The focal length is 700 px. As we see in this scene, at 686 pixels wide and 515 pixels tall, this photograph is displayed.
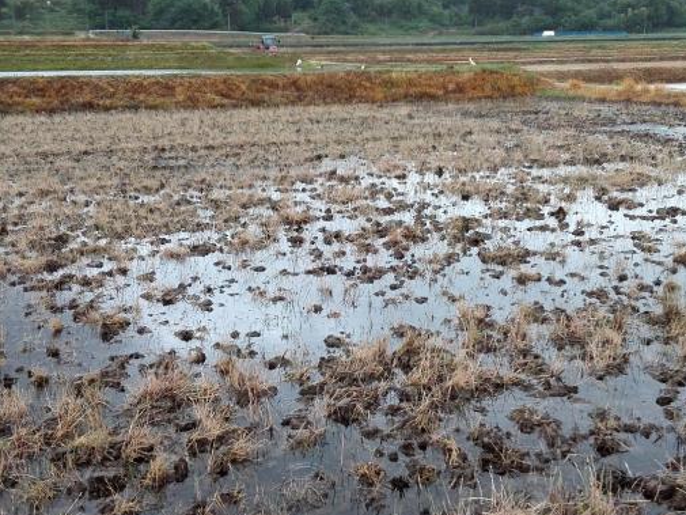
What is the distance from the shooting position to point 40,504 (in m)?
5.10

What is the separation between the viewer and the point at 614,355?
7.20 meters

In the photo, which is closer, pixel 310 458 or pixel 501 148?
pixel 310 458

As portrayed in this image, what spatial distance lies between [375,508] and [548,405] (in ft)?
7.04

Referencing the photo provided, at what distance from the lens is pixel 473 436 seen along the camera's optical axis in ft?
19.3

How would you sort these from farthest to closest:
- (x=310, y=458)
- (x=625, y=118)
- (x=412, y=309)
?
(x=625, y=118) → (x=412, y=309) → (x=310, y=458)

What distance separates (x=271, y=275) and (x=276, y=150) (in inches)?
456

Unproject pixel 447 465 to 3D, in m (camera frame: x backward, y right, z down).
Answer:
(-5.53, 0.82, 1.63)

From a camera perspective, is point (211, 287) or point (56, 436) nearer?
point (56, 436)

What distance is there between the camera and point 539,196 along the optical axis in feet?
47.1

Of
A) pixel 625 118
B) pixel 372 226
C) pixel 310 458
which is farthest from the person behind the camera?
pixel 625 118

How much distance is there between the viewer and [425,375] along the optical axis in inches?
265

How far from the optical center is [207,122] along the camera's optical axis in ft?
87.8

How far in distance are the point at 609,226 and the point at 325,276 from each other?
216 inches

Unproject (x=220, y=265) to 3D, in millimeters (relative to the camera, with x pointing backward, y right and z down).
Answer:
(-10358, -1805, 117)

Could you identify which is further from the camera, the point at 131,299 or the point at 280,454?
the point at 131,299

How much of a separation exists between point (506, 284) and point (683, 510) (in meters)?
4.72

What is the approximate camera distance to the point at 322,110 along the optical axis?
3101 centimetres

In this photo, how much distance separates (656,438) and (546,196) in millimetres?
9088

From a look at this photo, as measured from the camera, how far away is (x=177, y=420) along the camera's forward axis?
245 inches

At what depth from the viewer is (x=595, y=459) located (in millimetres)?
5544

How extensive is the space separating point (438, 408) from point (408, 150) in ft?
49.2

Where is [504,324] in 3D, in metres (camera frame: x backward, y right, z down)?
(-8.03, 1.85, 0.76)
